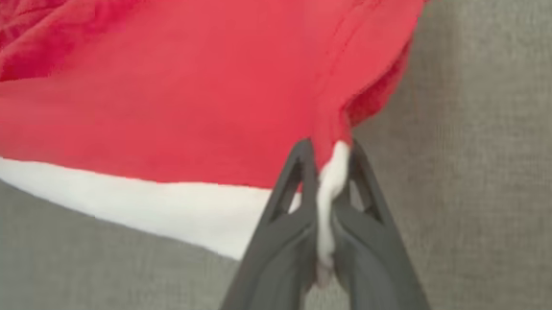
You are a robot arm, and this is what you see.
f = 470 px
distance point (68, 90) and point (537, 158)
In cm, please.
I'd say 22.9 cm.
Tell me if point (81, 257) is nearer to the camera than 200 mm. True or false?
false
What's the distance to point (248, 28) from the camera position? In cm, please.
I'd say 23.6 cm.
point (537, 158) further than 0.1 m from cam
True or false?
true
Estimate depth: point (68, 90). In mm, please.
Close to 257 mm.
